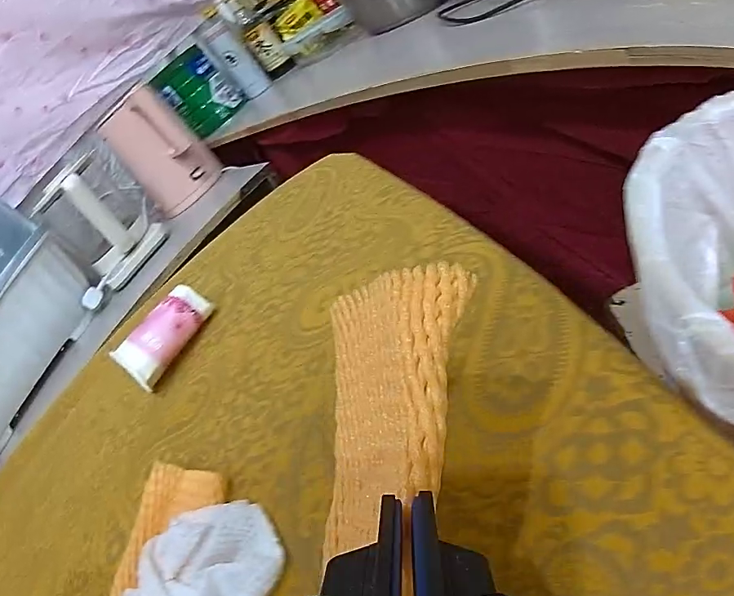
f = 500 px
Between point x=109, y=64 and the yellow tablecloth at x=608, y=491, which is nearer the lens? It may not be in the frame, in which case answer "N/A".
the yellow tablecloth at x=608, y=491
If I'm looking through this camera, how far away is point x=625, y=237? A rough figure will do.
615 mm
